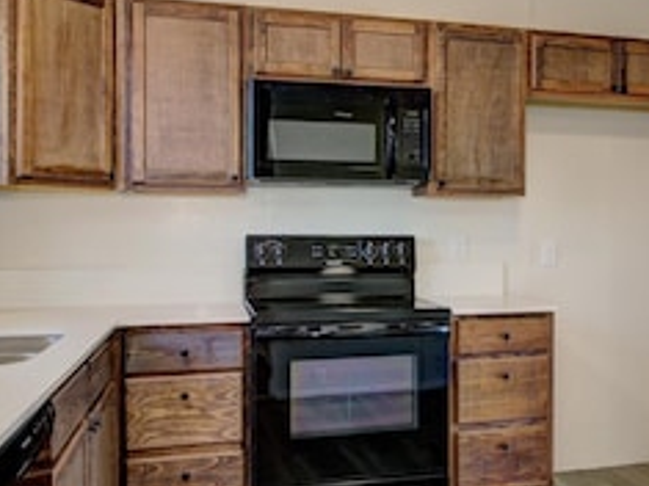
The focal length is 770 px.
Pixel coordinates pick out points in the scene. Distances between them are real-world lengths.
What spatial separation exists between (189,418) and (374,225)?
1196 mm

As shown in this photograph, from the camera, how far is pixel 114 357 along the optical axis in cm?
297

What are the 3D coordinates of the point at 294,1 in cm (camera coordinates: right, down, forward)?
(-11, -113, 370)

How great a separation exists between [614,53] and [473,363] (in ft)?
5.35

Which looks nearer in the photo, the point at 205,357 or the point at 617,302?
the point at 205,357

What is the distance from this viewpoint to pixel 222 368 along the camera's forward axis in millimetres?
3044

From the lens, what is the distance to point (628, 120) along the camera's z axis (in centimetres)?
380

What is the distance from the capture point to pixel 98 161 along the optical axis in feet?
10.7

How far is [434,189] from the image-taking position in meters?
3.40

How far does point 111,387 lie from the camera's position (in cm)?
291

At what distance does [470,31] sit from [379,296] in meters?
1.25

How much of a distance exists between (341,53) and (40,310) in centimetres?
162

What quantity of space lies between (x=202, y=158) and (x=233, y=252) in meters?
0.51

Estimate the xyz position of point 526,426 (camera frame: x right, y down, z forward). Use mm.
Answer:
(863, 779, 3176)

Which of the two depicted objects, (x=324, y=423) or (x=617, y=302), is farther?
(x=617, y=302)

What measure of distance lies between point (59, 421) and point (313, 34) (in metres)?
1.94

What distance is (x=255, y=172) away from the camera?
3.27 metres

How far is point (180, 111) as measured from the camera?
3.30 meters

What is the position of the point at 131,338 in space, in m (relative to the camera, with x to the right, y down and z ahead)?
(-0.66, 0.34, 3.01)

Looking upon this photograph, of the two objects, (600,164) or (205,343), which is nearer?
(205,343)

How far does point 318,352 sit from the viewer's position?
2.98m
